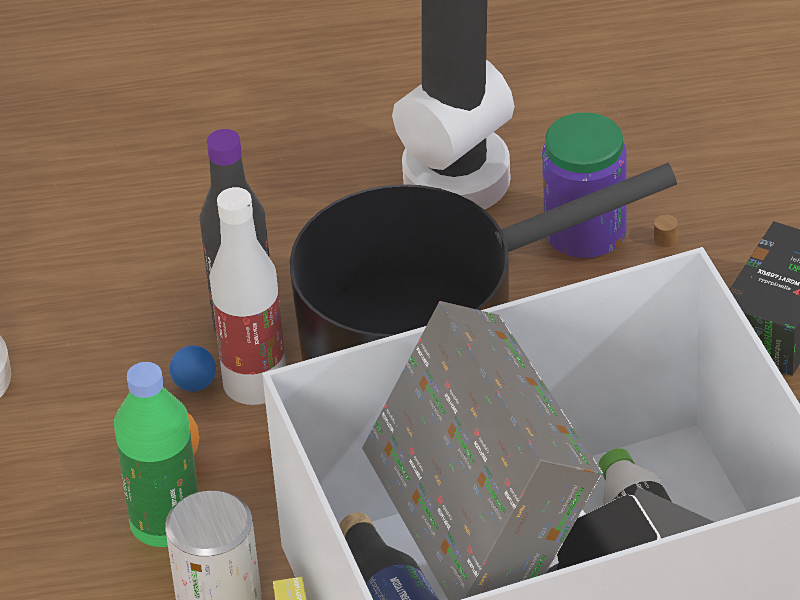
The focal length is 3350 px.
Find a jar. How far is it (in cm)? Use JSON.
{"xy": [581, 172], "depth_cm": 312.1}
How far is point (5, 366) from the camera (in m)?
3.10
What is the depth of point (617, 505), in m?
2.76
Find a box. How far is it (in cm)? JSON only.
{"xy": [479, 456], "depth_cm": 268.8}
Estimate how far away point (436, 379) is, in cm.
276.7
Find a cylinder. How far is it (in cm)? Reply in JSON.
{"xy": [665, 230], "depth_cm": 319.2}
